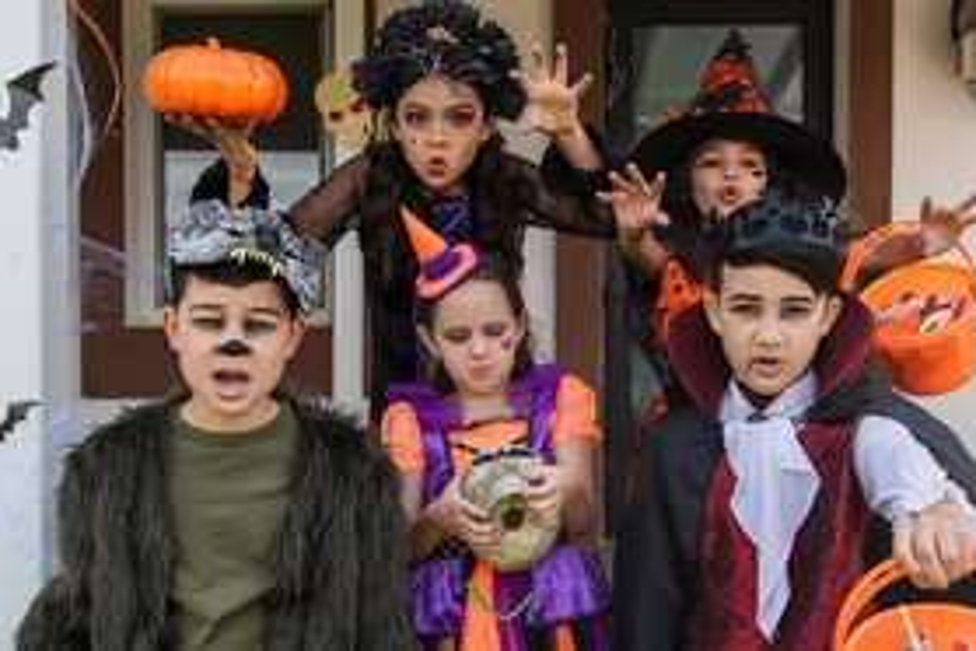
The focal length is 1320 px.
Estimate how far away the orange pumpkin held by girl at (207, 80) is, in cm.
280.1
